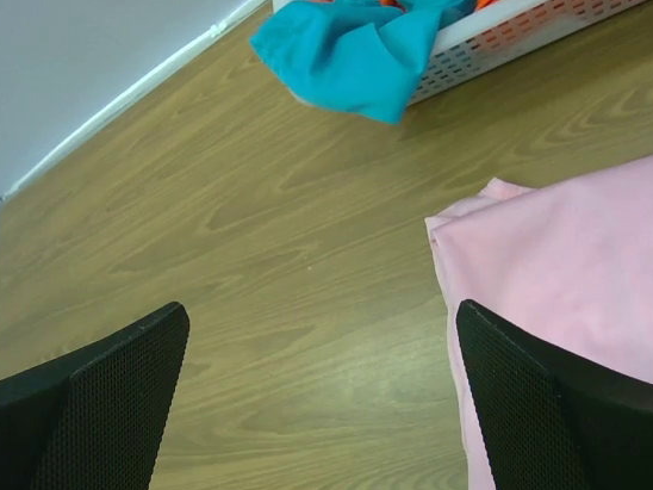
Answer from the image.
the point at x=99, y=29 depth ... 0.58 m
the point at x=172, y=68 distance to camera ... 0.63 m
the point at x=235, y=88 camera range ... 0.54 m
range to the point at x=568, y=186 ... 0.29 m
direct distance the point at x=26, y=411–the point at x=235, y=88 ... 0.51 m
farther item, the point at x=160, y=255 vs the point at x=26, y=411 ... The point at x=160, y=255
